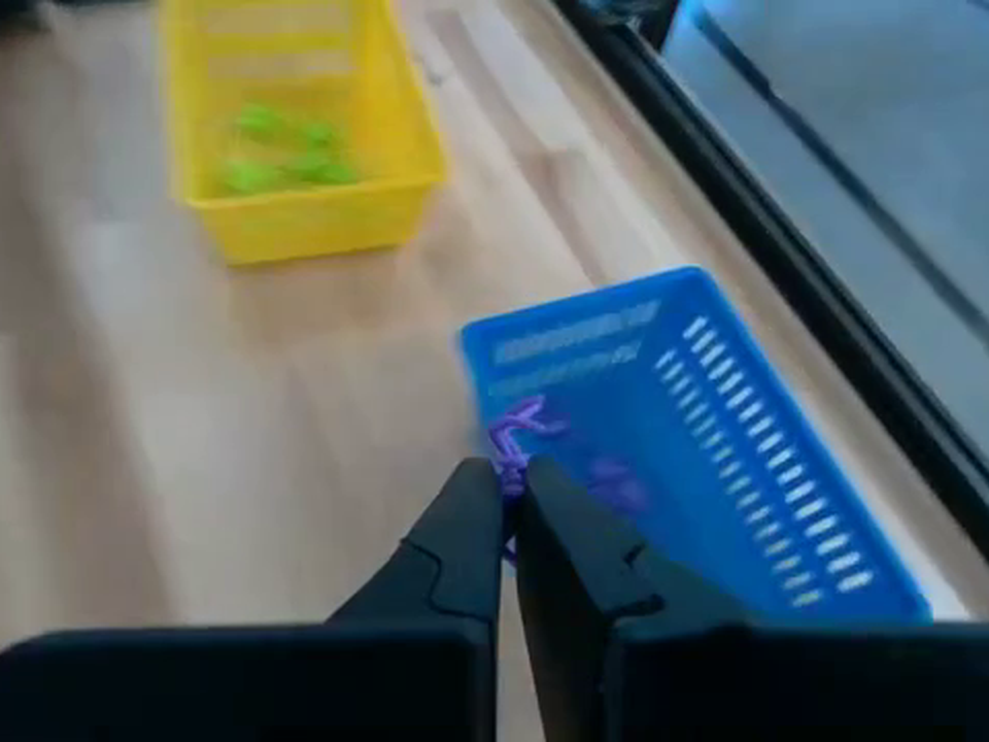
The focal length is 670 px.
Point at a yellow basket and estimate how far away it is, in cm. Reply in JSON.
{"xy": [303, 58], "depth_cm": 37.2}
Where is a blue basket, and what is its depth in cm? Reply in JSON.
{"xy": [689, 442], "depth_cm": 29.6}
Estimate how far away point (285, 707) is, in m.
0.036
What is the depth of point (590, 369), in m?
0.304
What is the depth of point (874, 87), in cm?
201.3
